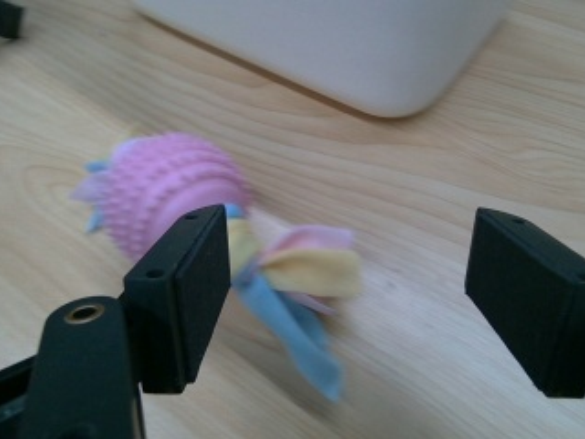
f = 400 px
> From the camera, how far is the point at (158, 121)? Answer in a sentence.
It's roughly 23.7 centimetres from the lens.
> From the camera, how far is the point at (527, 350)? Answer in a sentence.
It's roughly 7.4 centimetres from the lens.
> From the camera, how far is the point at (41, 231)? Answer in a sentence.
It's roughly 20.1 centimetres from the lens.
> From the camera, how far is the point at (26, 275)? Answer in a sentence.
It's roughly 18.9 centimetres from the lens.
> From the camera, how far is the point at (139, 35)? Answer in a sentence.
It's roughly 28.6 centimetres from the lens.
